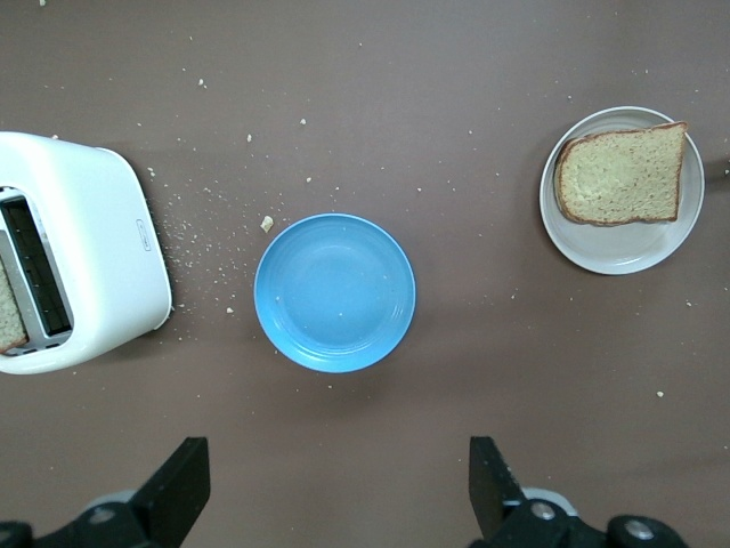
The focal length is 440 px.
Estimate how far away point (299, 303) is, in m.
0.563
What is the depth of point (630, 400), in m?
0.587
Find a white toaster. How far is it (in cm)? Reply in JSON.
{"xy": [80, 246], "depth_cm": 40.8}
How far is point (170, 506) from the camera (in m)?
0.121
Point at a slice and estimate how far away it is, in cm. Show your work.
Location: (617, 177)
Edge pixels: (556, 180), (679, 171)
Span in the image = √((679 − 556)² + (180 − 171)²) = 123 px
True span ≈ 14.0 cm
Depth = focal length × true span ÷ span in the image = 440 × 14.0 ÷ 123 = 50.1 cm
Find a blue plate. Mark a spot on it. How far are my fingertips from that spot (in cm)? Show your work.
Where the fingertips would meet: pixel (341, 446), depth ≈ 16.4 cm
Blue plate: pixel (335, 284), depth ≈ 56.0 cm
Ahead = object depth − fingertip depth = 56.0 − 16.4 = 39.6 cm
Right of the fingertips ≈ -3.1 cm
Down from the fingertips ≈ -5.5 cm
Straight-line distance = √(ahead² + right² + down²) = √(39.6² + (-3.1)² + (-5.5)²) = 40.1 cm
